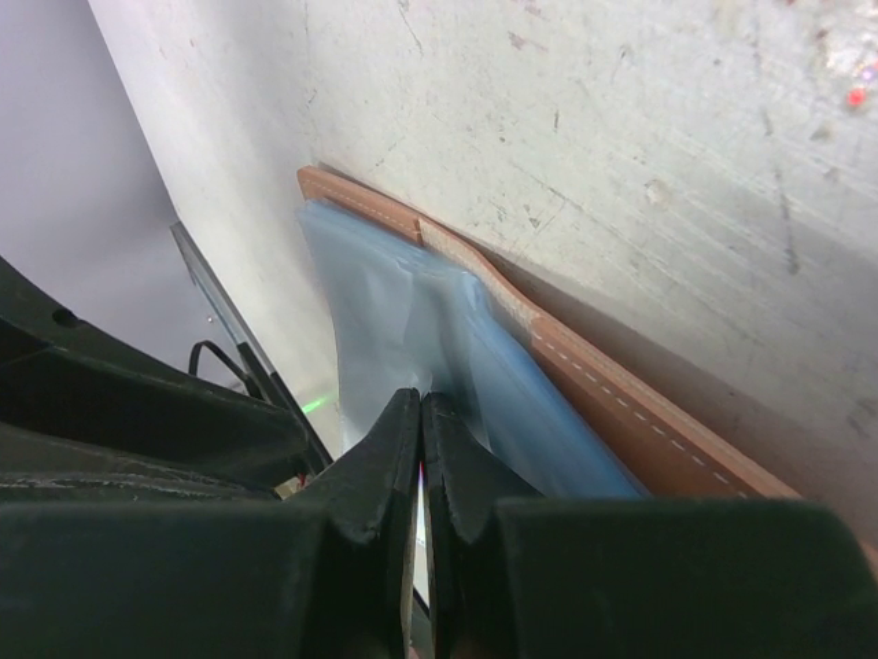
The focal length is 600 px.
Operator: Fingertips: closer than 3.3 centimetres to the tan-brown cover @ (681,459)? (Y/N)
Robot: N
